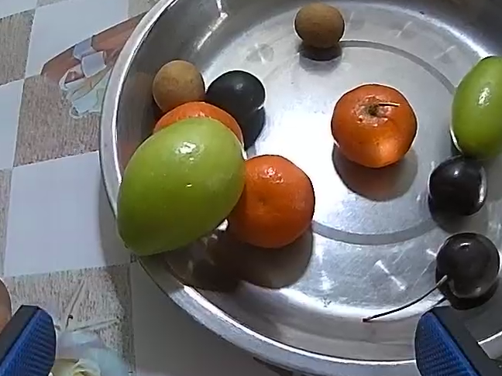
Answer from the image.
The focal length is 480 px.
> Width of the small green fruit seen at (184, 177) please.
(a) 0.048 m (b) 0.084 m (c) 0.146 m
a
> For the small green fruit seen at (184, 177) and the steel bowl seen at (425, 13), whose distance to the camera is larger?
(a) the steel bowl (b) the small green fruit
a
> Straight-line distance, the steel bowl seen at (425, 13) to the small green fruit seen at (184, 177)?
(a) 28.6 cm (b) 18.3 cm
b
